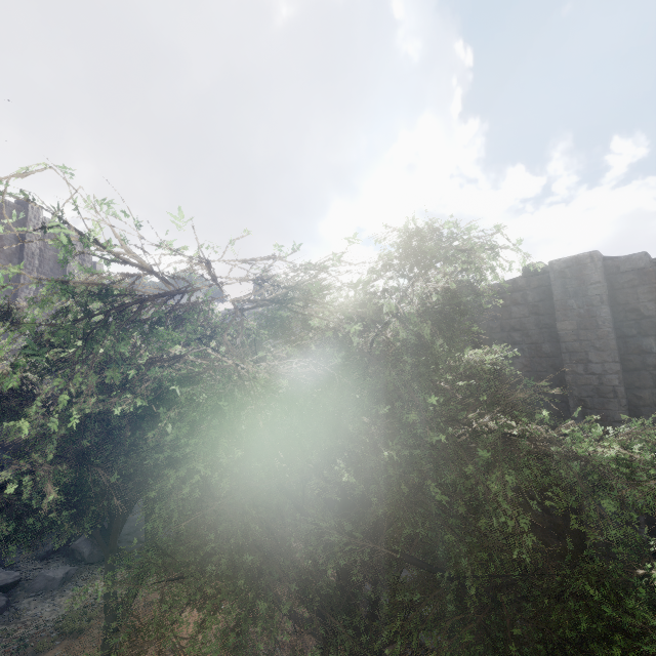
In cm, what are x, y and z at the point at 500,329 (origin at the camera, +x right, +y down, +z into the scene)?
(639, 6, 1213)

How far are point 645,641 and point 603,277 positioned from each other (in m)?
9.47

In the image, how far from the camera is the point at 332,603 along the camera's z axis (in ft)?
17.3

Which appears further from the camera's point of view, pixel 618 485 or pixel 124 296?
pixel 618 485

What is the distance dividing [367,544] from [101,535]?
31.4ft

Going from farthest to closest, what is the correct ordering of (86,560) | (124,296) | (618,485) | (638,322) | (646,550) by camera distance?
(86,560), (638,322), (646,550), (618,485), (124,296)

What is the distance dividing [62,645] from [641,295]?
805 inches

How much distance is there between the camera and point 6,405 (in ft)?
26.8

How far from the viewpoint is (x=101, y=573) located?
14.0 m

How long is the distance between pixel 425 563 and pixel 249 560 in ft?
8.48

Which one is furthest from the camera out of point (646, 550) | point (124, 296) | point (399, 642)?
point (646, 550)

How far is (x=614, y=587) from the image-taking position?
4016mm

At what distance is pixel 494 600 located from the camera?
427 cm

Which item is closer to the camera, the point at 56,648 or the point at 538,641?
the point at 538,641

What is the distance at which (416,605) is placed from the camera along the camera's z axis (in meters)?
4.97

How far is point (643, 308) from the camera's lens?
9.18 m

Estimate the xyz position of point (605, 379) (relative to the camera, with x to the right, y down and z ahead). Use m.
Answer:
(7.93, 1.48, 9.38)

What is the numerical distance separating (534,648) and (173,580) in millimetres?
4764

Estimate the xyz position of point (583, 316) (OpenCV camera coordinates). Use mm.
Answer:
(7712, -355, 9891)

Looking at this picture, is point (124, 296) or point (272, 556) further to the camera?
point (272, 556)

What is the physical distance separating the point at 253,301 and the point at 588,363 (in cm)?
1095

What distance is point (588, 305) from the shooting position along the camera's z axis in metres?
9.81

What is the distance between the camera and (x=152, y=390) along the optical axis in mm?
5254
